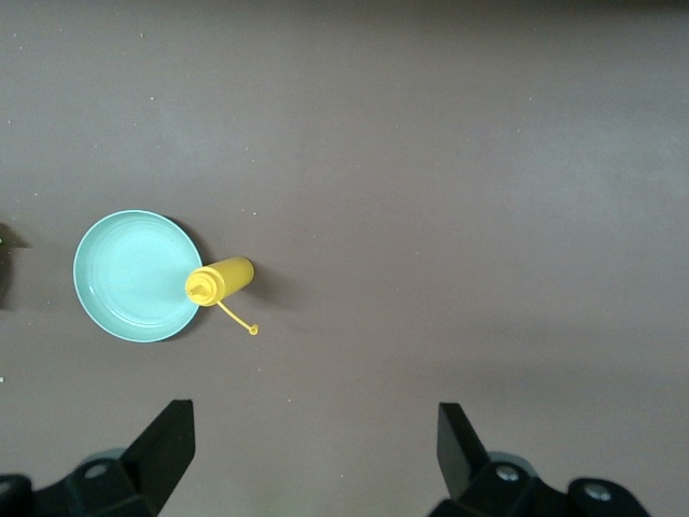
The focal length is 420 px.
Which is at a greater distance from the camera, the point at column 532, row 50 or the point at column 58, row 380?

point at column 58, row 380

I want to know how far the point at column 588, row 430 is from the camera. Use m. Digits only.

0.636

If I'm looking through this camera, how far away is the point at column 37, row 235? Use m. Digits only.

0.640

